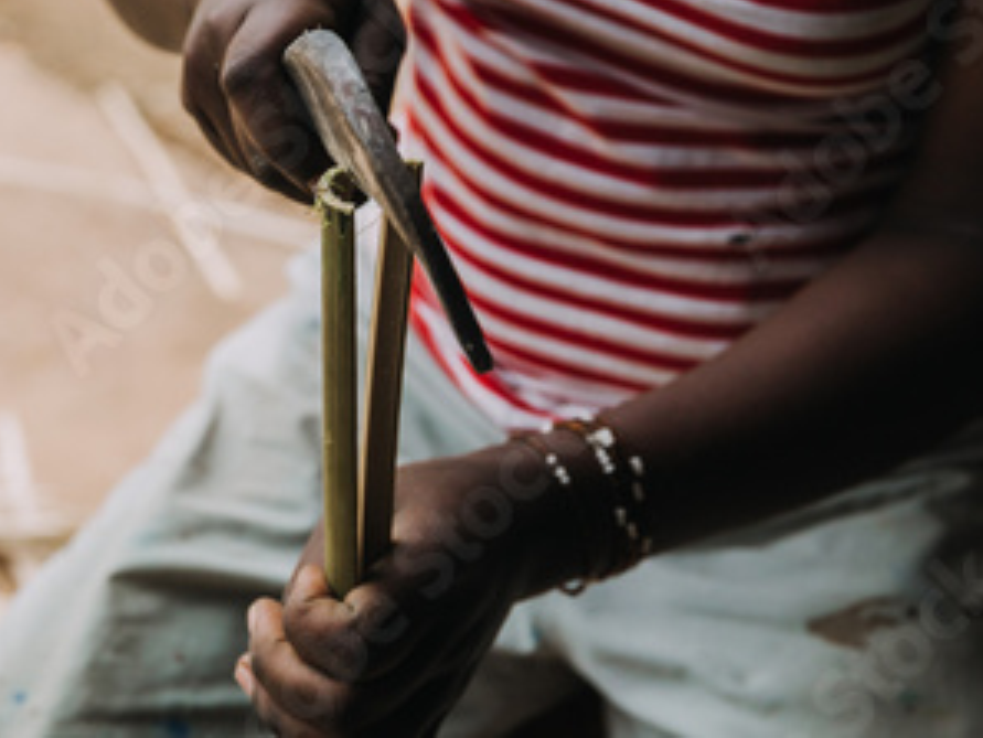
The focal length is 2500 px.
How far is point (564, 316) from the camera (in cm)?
112.3
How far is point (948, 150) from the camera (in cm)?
102.0
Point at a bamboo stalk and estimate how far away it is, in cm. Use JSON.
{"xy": [339, 382], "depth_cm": 92.3}
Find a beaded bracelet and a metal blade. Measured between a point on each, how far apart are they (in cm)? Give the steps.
Beaded bracelet: pixel (617, 484), depth ≈ 100.3 cm
Metal blade: pixel (378, 170), depth ≈ 82.9 cm
Gap across the image ≈ 16.1 cm
Depth gap = 100.3 - 82.9 = 17.4 cm
Total distance = sqrt(gap across the image^2 + depth gap^2) = sqrt(16.1^2 + 17.4^2) = 23.7 cm
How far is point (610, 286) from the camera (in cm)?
110.8
